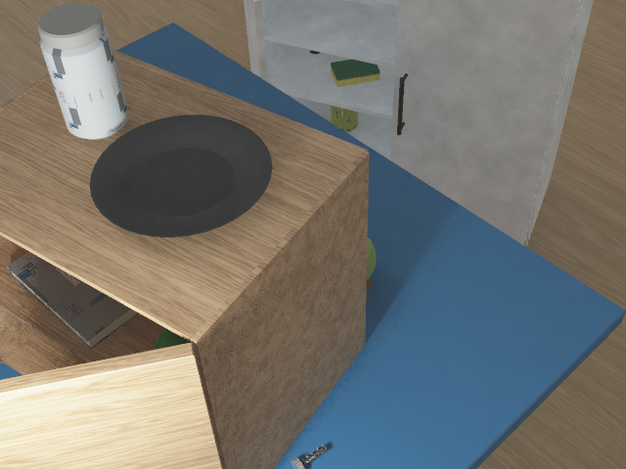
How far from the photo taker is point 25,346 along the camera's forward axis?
3.342ft

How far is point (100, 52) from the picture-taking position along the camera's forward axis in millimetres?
745

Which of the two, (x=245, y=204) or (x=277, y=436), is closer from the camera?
(x=245, y=204)

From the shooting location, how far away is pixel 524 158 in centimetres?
189.8

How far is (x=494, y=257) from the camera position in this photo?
1.102 meters

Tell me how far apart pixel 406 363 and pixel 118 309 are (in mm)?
358

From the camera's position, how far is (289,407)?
867mm

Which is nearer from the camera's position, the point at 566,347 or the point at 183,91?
the point at 183,91

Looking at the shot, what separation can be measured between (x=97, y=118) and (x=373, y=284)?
0.447 meters

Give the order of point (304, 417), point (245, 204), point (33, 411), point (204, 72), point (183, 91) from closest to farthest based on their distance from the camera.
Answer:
1. point (33, 411)
2. point (245, 204)
3. point (183, 91)
4. point (304, 417)
5. point (204, 72)

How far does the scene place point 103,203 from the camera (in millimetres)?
725

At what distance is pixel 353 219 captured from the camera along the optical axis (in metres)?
0.814

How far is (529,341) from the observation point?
1.005 meters

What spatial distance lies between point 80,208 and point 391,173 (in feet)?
1.934

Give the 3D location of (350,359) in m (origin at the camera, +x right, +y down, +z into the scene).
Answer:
(0.046, 0.151, 0.982)

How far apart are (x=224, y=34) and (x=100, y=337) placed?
2.171 meters

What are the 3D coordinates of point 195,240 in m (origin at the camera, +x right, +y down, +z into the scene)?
(-0.103, 0.006, 0.710)
